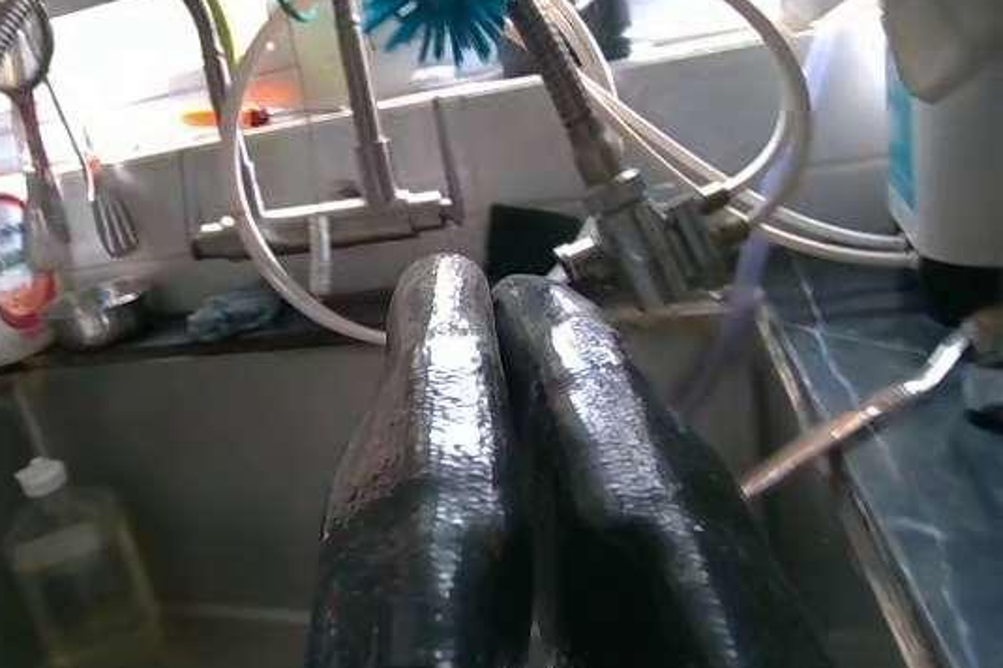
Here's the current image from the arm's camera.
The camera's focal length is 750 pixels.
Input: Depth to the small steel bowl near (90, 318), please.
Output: 0.553m
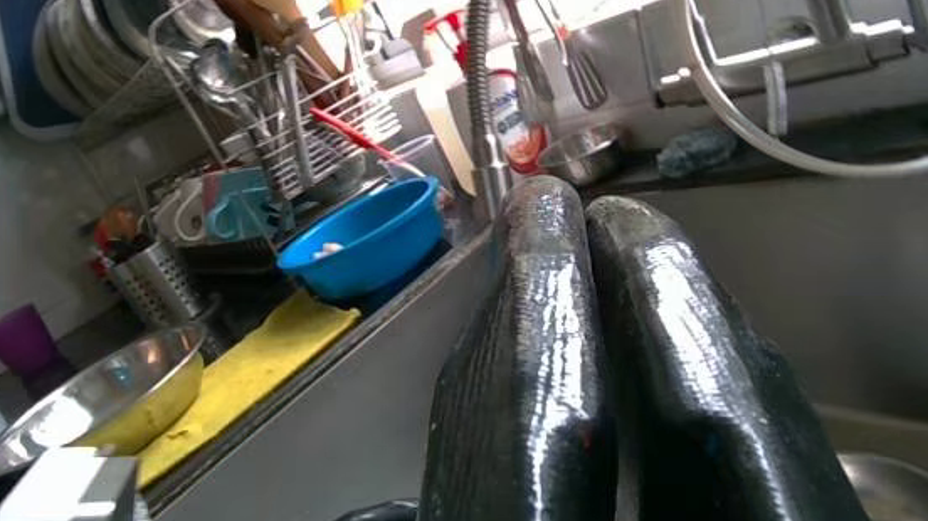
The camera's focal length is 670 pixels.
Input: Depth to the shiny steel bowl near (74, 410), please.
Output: 0.566m
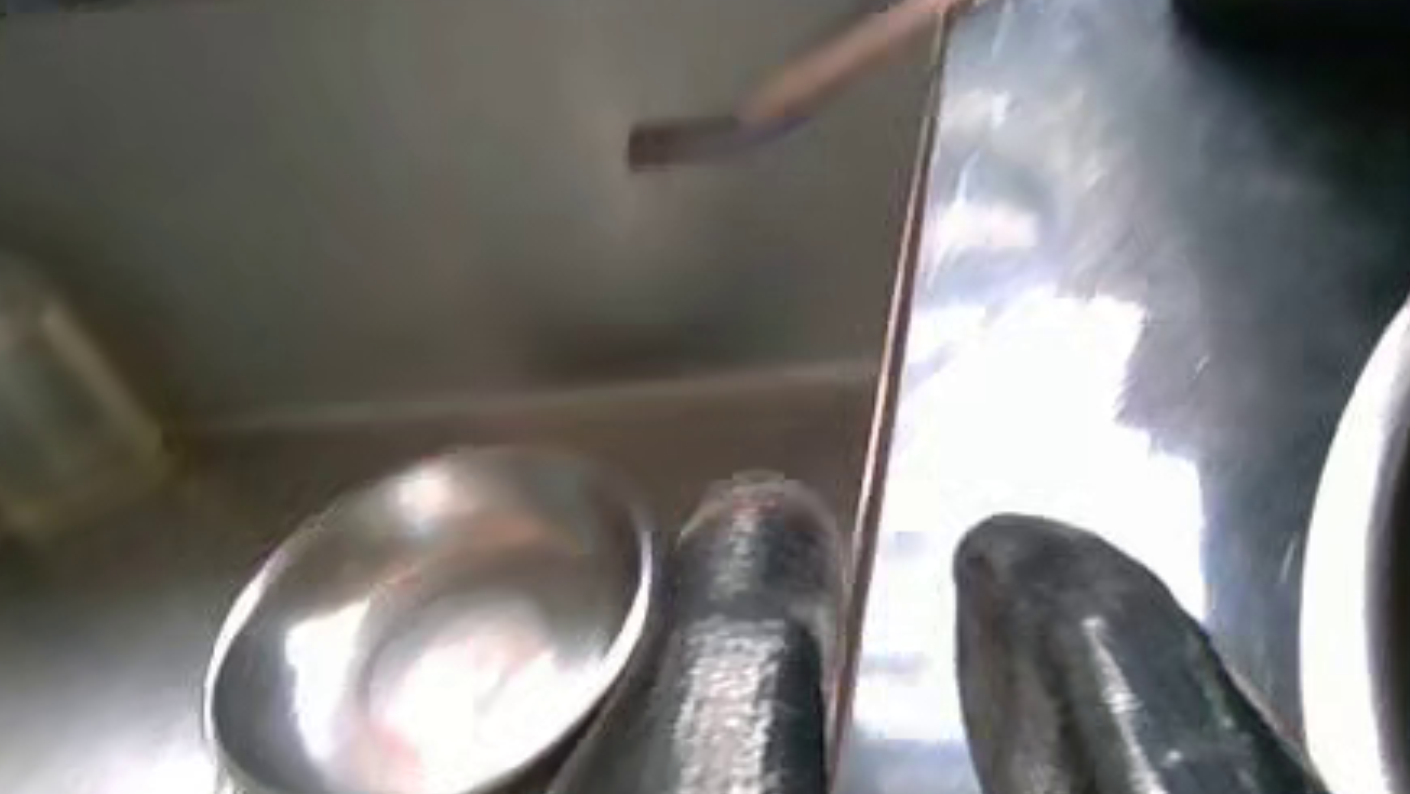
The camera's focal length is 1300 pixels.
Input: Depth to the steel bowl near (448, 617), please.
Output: 0.537m
